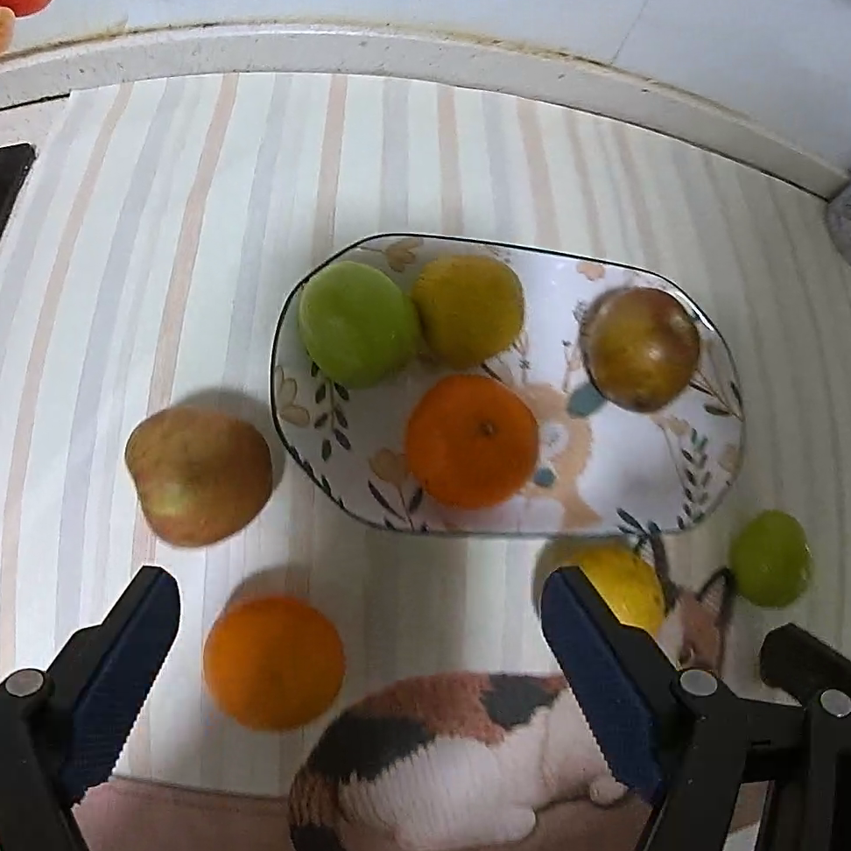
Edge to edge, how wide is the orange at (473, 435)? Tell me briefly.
About 2.4 inches.

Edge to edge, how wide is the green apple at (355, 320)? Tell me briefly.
About 2.0 inches.

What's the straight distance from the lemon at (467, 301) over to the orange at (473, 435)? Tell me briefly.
Roughly 2.5 inches in a straight line.

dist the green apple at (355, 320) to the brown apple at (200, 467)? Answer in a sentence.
It comes to 3.6 inches.

